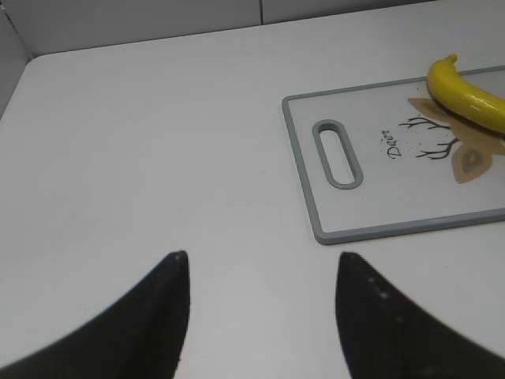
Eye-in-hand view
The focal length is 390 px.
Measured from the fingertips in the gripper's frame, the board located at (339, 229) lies 7.9 centimeters to the right, 10.8 centimeters down and 23.7 centimeters forward.
